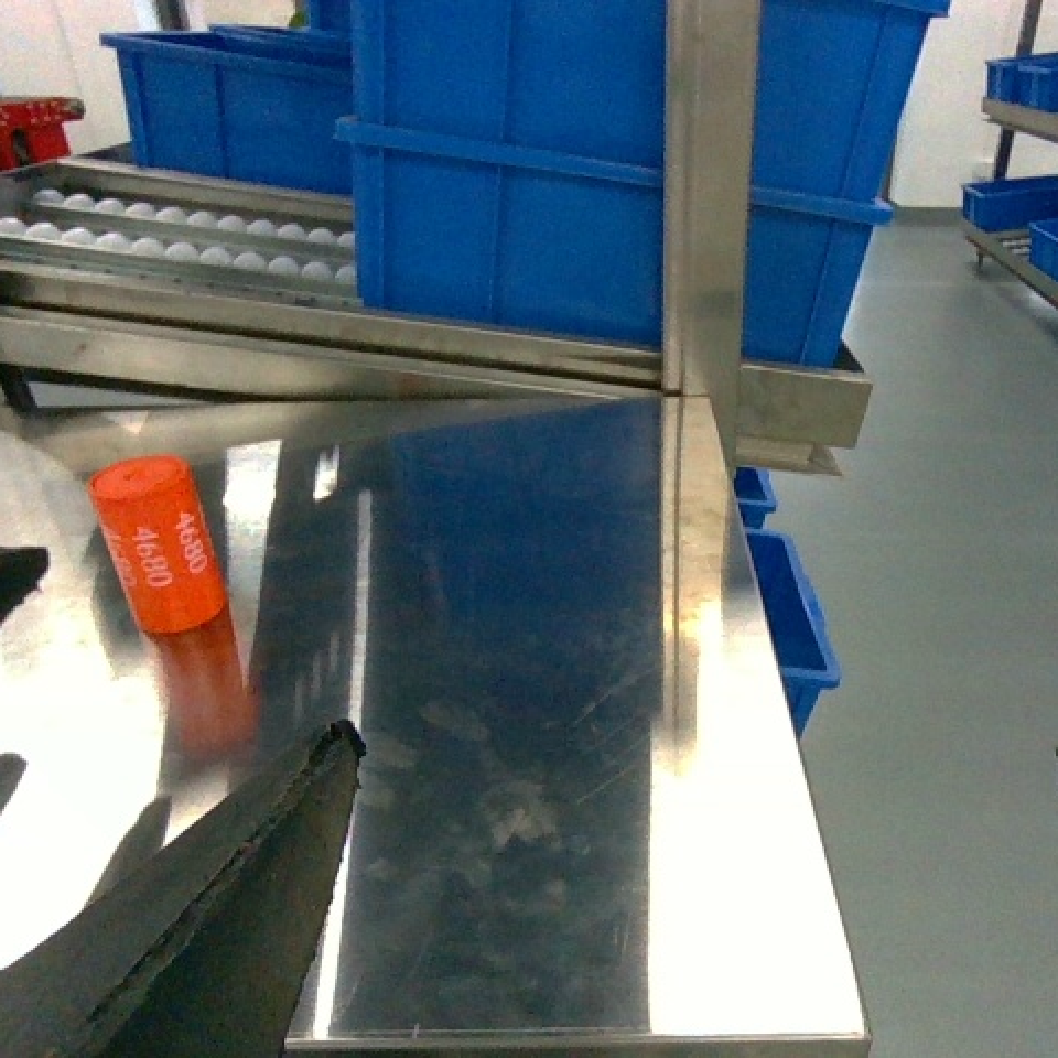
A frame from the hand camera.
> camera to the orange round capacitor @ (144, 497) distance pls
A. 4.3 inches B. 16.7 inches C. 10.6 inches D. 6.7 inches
B. 16.7 inches
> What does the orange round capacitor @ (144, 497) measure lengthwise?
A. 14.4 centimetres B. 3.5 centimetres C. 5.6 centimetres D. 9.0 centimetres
D. 9.0 centimetres
